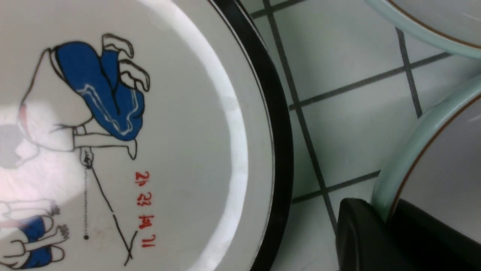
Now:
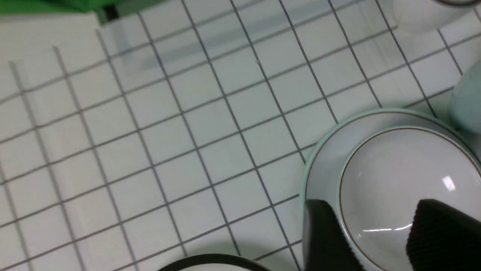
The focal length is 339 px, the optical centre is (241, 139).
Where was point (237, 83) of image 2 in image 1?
out of view
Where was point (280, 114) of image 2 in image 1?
out of view
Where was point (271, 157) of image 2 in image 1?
out of view
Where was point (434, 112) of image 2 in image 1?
out of view
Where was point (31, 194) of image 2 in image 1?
out of view
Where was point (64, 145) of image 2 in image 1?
out of view
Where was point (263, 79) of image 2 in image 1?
out of view
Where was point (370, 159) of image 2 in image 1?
out of view
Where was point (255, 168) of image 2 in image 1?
out of view
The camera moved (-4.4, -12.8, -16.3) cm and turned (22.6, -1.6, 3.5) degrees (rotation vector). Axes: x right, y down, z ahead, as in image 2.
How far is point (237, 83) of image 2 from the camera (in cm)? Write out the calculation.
Same point in image 1: out of view, so can't triangulate
Depth by eye ≈ 33.9 cm
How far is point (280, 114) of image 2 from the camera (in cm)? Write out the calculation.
Same point in image 1: out of view, so can't triangulate
Depth by eye ≈ 33.5 cm
